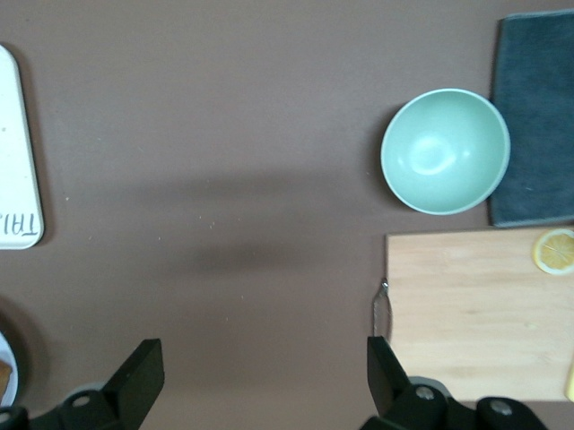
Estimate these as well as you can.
Query: Work out how far the gripper fingertips are from the slice at (552, 250).
A) 0.419 m
B) 0.255 m
C) 0.155 m
D) 0.094 m
Result: A
Query: How far apart are the jaw tips and the wooden cutting board at (482, 322)?
A) 0.390 m
B) 0.260 m
C) 0.585 m
Result: A
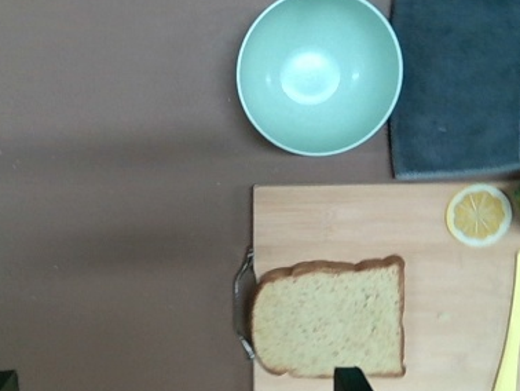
Query: Work out how far the gripper fingertips are from the mint bowl at (318, 77).
A) 0.355 m
B) 0.233 m
Result: A
Query: How far apart are the jaw tips and the wooden cutting board at (460, 287)?
A) 0.414 m
B) 0.871 m
Result: A
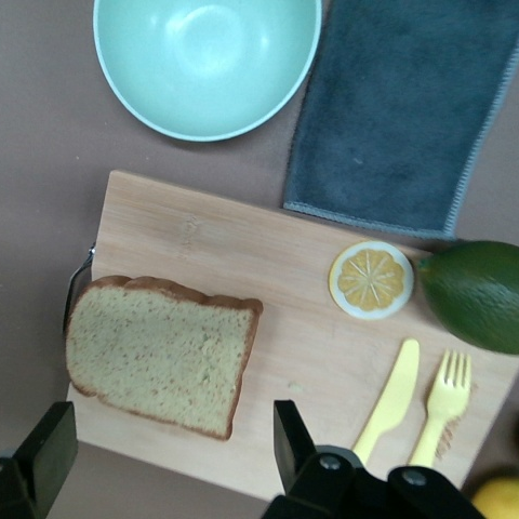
Query: Work out how far the gripper fingertips are from the grey cloth at (412, 75).
A) 0.131 m
B) 0.528 m
C) 1.060 m
D) 0.263 m
Result: D
Query: How far apart are the jaw tips and the slice at (158, 348)?
A) 0.778 m
B) 0.162 m
C) 0.355 m
D) 1.705 m
Result: B
